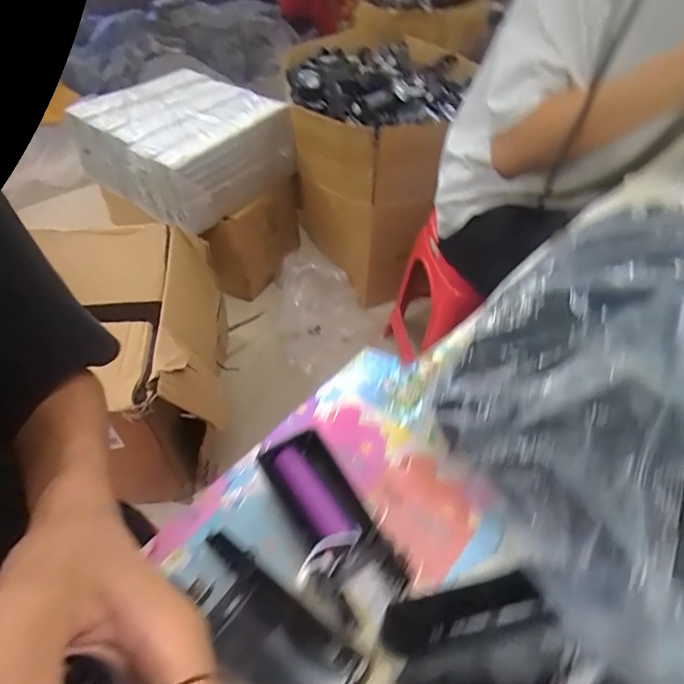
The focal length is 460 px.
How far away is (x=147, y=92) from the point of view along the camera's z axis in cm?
127.5

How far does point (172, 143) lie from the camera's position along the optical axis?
118.0cm

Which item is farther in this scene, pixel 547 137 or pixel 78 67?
pixel 78 67

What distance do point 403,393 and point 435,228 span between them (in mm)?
669

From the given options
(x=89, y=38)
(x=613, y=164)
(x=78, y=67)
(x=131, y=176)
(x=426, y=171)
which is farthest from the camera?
(x=89, y=38)

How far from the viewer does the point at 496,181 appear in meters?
0.74

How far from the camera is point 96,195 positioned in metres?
1.36

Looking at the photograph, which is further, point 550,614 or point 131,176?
point 131,176

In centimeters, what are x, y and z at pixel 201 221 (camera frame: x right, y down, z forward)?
(-37.1, -32.0, 121.9)

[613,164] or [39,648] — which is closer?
[39,648]

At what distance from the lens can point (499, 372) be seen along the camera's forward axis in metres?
0.26

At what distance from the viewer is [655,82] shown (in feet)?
1.42

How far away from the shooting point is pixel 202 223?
1.23 meters

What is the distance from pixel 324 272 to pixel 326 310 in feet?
0.41

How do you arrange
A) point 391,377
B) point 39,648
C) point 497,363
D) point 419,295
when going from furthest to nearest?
point 419,295 > point 391,377 > point 497,363 > point 39,648

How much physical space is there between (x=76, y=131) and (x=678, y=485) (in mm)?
1475

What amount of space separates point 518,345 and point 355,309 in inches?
43.38

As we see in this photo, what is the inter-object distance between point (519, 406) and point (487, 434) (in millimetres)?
26

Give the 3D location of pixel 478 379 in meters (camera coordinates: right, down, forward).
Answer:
(0.079, 0.022, 0.267)

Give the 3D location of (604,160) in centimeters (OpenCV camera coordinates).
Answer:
(35.9, -24.8, 63.0)

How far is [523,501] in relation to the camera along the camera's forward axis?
0.800ft

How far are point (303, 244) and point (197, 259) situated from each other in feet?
1.94

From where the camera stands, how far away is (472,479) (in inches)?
11.76
